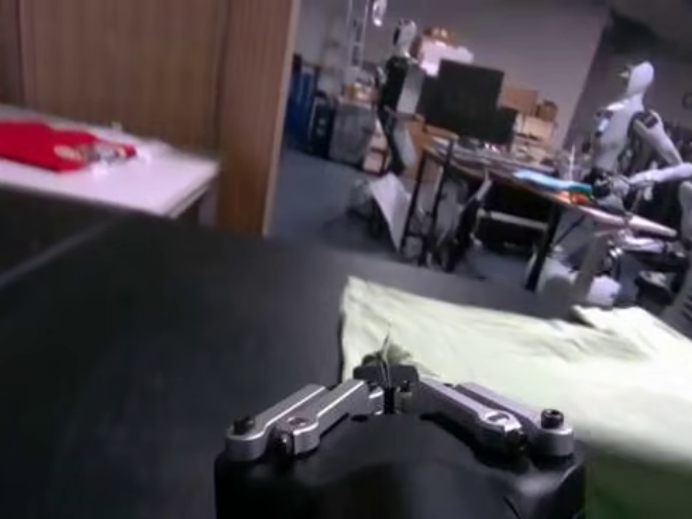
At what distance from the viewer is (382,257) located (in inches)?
124.95

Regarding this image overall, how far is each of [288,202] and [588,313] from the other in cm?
351.6

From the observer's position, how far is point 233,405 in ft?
1.08

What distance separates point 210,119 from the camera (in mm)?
1400

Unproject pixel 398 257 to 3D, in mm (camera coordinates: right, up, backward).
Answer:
(367, 15, -3231)

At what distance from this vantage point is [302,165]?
572.3 cm

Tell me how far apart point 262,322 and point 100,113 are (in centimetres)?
117.1

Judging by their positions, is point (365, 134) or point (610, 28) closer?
point (365, 134)

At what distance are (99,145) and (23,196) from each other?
279 millimetres

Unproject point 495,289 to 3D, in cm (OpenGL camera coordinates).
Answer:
(21.2, -4.3, -64.8)

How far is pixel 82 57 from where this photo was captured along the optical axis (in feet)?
4.12

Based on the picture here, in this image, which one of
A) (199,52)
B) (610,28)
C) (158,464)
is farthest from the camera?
(610,28)

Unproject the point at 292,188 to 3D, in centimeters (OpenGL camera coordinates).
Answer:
(-51.4, 68.9, -452.3)

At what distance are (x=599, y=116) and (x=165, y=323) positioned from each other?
3.04m

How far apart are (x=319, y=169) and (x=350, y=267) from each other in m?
5.17

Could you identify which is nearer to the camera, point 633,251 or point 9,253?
point 9,253

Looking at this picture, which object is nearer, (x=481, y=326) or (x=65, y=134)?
(x=481, y=326)

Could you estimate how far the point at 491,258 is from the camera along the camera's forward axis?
3.69m

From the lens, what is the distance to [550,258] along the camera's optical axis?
9.617ft

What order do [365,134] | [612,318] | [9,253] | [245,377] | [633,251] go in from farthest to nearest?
1. [365,134]
2. [633,251]
3. [612,318]
4. [9,253]
5. [245,377]

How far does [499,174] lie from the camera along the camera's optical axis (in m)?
2.19

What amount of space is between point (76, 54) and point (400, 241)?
94.72 inches

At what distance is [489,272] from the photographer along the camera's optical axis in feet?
10.93
